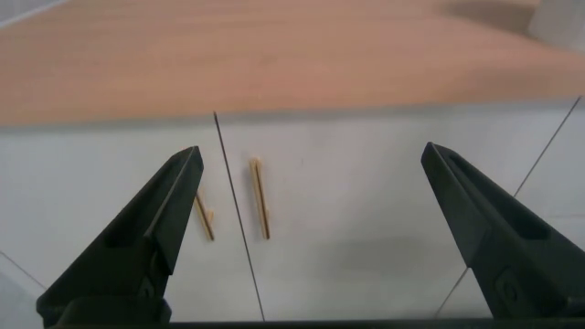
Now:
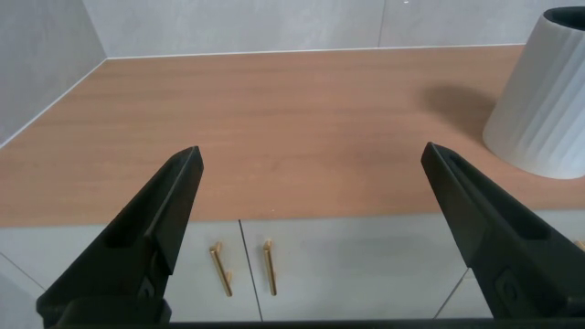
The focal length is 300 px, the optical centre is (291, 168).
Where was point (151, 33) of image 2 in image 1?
out of view
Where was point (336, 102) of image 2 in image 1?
[340, 16]
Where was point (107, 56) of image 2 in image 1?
out of view
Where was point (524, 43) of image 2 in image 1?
out of view
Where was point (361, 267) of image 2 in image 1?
[379, 199]
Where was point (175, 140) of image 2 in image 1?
[142, 48]
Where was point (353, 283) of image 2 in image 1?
[368, 228]
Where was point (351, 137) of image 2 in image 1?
[361, 37]
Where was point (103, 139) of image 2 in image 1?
[53, 51]
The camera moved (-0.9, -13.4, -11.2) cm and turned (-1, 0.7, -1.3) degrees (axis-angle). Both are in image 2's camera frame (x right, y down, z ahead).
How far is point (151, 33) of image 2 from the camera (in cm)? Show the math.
Same point in image 1: out of view, so can't triangulate
Depth ≈ 81.2 cm
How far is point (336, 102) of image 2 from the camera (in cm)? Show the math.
Same point in image 1: (340, 16)
Lens distortion: small
Corrected for the turn = (340, 16) rotated by (1, -0.7, 1.3) degrees = (340, 11)
Disparity in y = 11 - 102 = -91 px
Pixels from centre = 11 - 168 = -157 px
Depth = (focal length * move down - pixels from centre * move ahead) / disparity = (300 * (-13.4) - (-157) * (-11.2)) / (-91) = (-4020 - 1758.4) / (-91) = -5778.4 / (-91) = 63.5 cm
